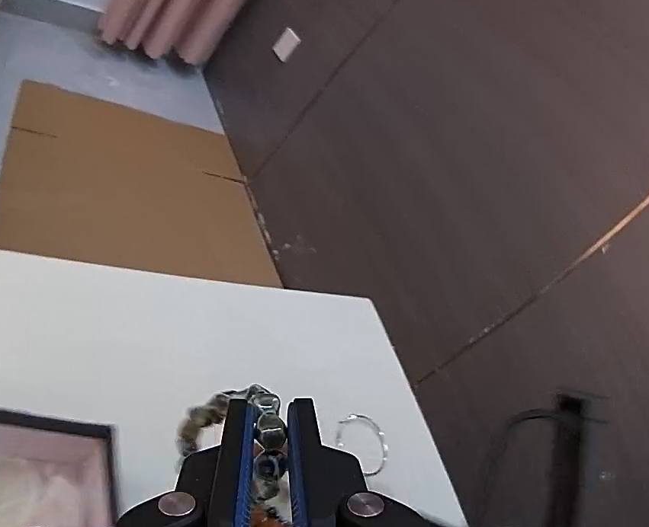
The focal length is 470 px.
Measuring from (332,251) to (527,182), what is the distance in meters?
0.460

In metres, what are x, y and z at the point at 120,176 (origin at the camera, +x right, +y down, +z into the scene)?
(-0.479, -0.214, 1.030)

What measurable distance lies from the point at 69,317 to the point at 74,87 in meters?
1.170

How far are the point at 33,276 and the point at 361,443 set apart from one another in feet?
0.887

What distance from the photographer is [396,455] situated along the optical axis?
1.202ft

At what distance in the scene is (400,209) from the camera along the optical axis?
92.1cm

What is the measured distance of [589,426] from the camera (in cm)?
19.5

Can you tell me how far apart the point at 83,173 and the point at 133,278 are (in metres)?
0.794

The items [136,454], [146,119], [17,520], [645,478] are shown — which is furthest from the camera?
[146,119]

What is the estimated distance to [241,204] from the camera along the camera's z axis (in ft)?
4.156

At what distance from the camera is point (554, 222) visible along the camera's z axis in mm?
689

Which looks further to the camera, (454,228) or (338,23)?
(338,23)

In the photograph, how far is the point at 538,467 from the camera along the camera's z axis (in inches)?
24.82

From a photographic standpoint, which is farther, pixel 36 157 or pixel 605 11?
pixel 36 157

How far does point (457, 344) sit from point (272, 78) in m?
0.944

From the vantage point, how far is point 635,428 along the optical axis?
537 mm

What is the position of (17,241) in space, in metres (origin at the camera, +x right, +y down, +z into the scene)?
(-0.566, -0.048, 0.740)

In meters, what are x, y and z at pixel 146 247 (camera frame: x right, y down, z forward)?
(-0.377, -0.038, 0.947)

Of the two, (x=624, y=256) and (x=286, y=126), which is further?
(x=286, y=126)

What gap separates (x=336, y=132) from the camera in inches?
42.78

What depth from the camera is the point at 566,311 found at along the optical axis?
0.654 meters

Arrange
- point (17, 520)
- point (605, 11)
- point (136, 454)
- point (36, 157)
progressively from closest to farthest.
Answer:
point (17, 520)
point (136, 454)
point (605, 11)
point (36, 157)

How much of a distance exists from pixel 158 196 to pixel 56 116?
0.358 meters
